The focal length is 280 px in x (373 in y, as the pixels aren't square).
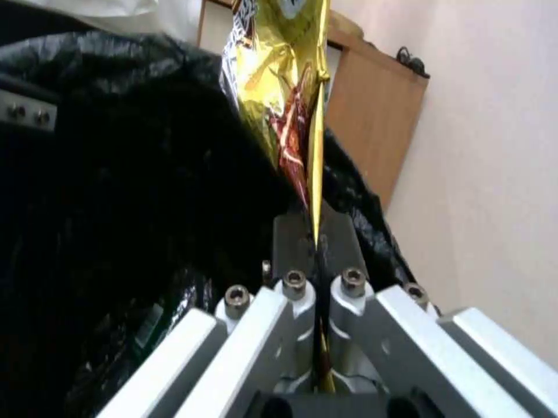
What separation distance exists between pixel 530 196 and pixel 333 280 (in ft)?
1.97

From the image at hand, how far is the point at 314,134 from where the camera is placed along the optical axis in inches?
4.71

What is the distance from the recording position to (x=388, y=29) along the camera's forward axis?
667mm

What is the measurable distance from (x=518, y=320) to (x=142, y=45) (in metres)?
0.68

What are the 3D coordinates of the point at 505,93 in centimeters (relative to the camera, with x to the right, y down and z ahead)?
(42.4, -16.8, 52.5)

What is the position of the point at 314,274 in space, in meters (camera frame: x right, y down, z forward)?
(0.013, 0.017, 0.101)

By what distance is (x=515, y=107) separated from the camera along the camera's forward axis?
516 millimetres

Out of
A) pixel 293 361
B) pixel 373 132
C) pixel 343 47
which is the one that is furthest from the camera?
pixel 373 132

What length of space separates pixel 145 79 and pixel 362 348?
17.1 cm

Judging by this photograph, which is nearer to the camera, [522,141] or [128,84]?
[128,84]

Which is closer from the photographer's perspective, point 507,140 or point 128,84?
point 128,84

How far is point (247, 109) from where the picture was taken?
0.13m

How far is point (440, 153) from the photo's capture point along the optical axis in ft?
1.99

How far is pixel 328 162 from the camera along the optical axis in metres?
0.19

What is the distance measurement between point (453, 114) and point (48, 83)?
0.66 m

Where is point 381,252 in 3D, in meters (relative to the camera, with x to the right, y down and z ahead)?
(0.070, 0.021, 0.194)

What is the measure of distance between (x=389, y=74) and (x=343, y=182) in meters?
0.35

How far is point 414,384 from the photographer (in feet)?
0.23

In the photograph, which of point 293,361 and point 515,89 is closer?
point 293,361

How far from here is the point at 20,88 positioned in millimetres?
141

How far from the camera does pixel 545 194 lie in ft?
1.63

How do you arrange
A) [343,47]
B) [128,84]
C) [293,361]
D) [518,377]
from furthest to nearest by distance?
[343,47] > [128,84] > [293,361] > [518,377]

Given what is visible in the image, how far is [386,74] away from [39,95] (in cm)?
46.0
